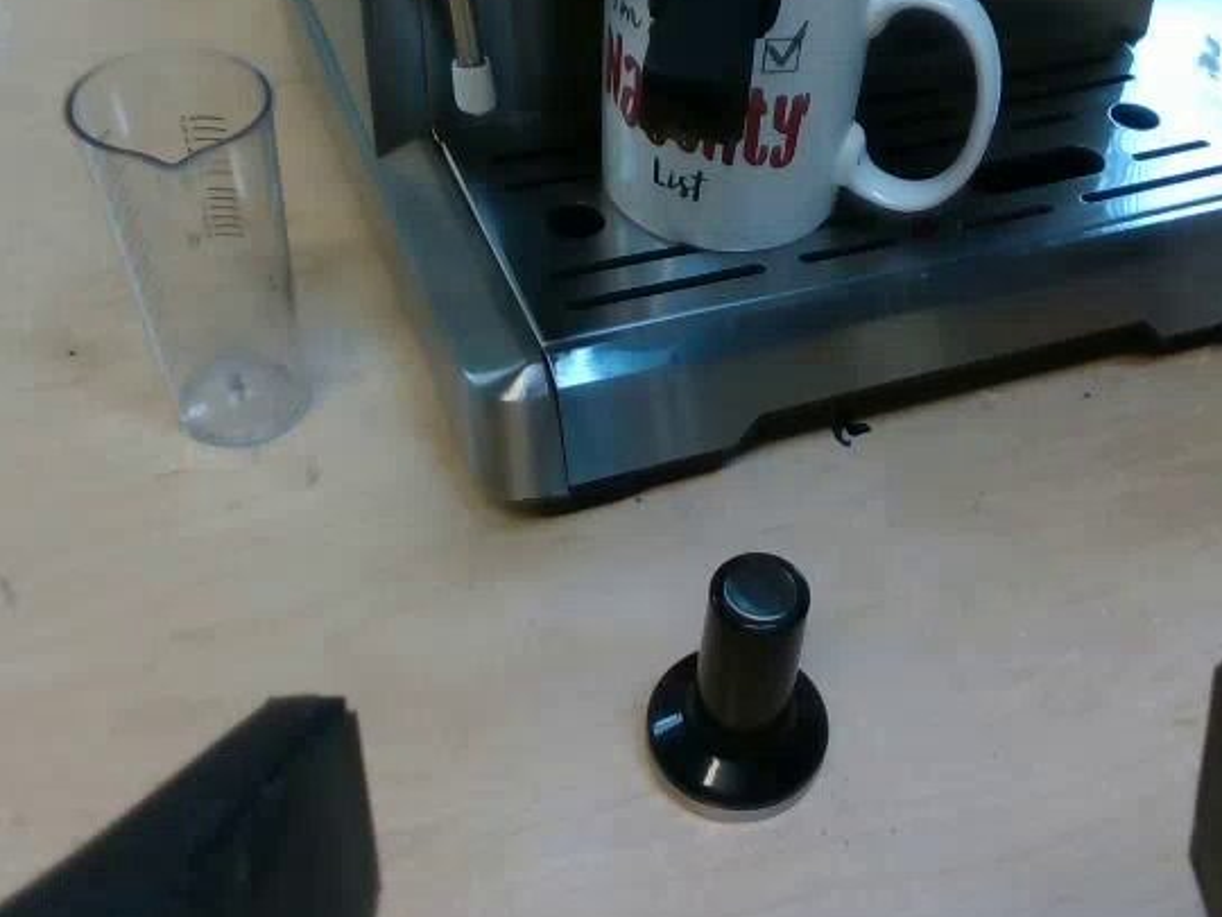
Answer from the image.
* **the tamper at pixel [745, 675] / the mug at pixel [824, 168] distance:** 17.2 cm
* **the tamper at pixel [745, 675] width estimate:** 4.3 cm
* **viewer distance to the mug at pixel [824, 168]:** 42.7 cm
